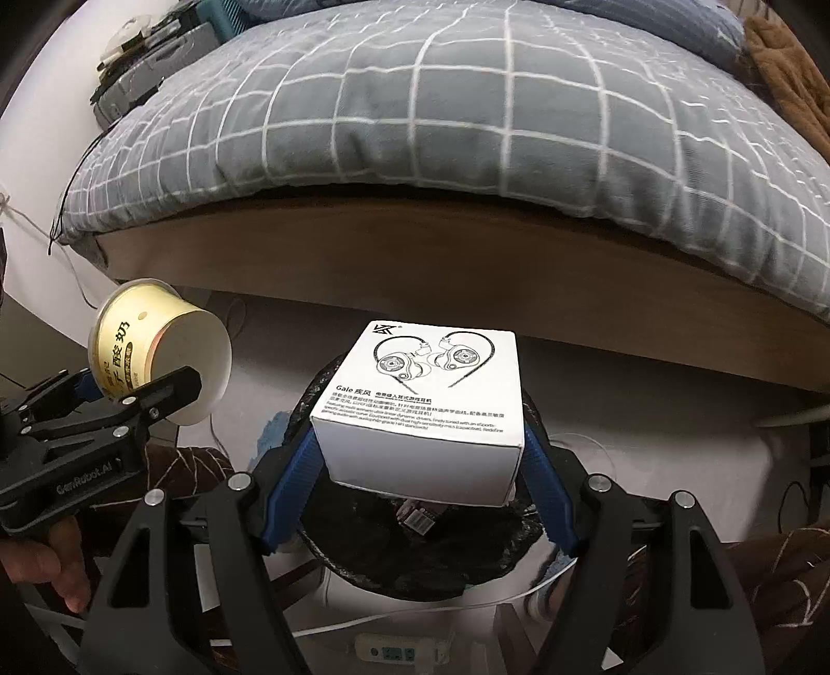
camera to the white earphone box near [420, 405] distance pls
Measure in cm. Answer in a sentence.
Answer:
The distance between the lens and the white earphone box near [420, 405] is 10.5 cm.
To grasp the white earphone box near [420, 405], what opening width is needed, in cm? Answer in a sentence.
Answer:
For the white earphone box near [420, 405], the width is 7.1 cm.
